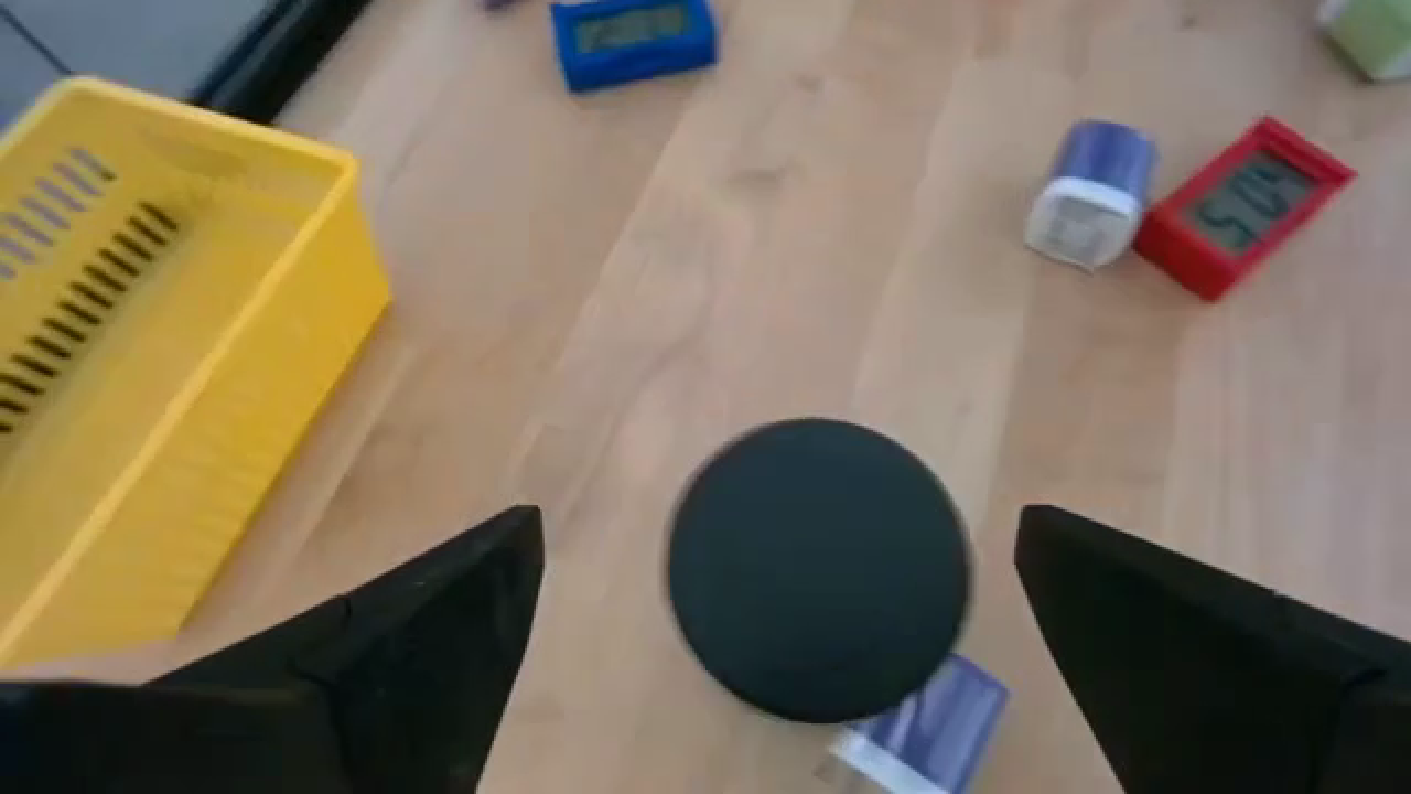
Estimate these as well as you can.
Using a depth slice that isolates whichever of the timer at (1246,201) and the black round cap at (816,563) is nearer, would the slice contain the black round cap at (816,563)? yes
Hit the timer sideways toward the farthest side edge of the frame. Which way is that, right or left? left
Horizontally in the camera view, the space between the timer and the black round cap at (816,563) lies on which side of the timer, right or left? left
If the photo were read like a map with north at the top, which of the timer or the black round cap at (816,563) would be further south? the black round cap
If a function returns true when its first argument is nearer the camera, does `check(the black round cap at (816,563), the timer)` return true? yes
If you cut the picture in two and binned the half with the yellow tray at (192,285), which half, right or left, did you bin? left
